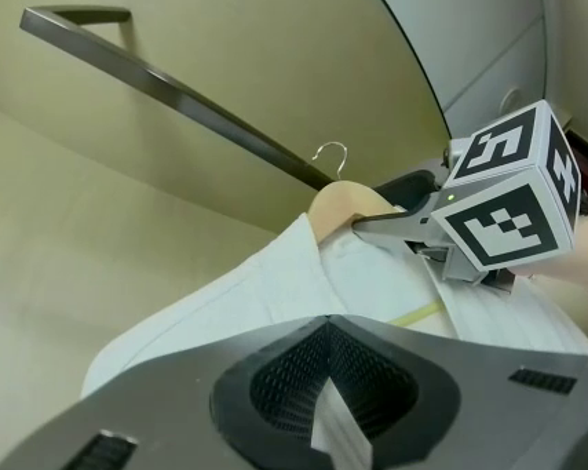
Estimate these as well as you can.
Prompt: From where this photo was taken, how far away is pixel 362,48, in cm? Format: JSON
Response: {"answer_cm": 27.7}

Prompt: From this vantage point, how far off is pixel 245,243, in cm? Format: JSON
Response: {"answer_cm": 50.1}

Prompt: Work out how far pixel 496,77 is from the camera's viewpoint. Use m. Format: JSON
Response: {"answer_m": 0.434}

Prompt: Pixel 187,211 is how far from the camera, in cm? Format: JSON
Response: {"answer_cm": 43.8}

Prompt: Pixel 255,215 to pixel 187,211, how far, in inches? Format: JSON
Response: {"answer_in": 6.7}

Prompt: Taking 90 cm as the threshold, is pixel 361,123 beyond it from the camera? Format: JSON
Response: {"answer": false}

